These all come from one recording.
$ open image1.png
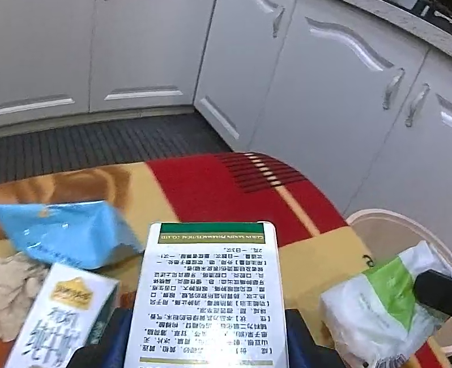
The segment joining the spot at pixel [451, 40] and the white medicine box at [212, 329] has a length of 71.6 cm.
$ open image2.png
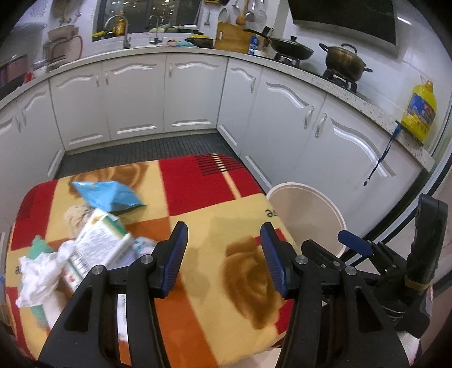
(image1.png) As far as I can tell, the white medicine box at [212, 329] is 10.0 cm from the camera.
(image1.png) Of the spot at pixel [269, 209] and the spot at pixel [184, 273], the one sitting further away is the spot at pixel [269, 209].
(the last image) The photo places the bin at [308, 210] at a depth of 53.2 cm.
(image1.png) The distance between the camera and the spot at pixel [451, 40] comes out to 54.3 cm.
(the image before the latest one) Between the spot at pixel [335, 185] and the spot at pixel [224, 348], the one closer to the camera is the spot at pixel [224, 348].
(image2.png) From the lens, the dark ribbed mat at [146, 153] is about 120.9 cm away.
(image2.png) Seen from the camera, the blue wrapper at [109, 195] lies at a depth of 21.4 cm.
